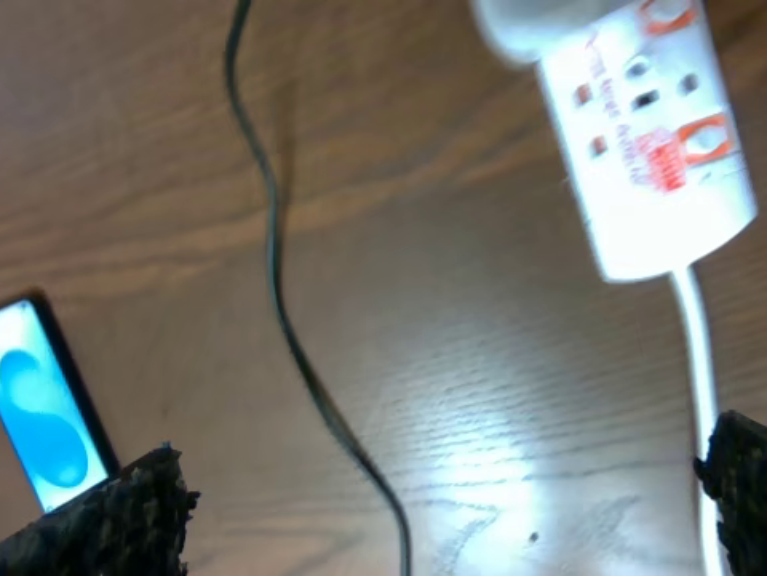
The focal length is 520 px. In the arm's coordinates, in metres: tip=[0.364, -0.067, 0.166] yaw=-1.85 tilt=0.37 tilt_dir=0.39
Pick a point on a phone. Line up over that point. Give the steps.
Phone: at (11, 341)
Going straight down, the gripper lands at: (506, 307)
Gap right in the picture ≈ -0.324 m
Gap up in the picture ≈ -0.039 m
Picture right, in the arm's axes = (cos(yaw), sin(yaw)) = (cos(-1.85), sin(-1.85)) = (-0.276, -0.961)
Picture up, in the arm's axes = (-sin(yaw), cos(yaw)) = (0.961, -0.276)
Move = gap right × picture right + gap up × picture up = -0.324 × (-0.276, -0.961) + (-0.039) × (0.961, -0.276) = (0.052, 0.322) m
Goal = tip + move = (0.364, -0.067) + (0.052, 0.322) = (0.416, 0.255) m
Distance to move = √(0.052² + 0.322²) = 0.326 m
Lined up before moving (within 0.02 m)? 0.326 ≥ 0.02, so no
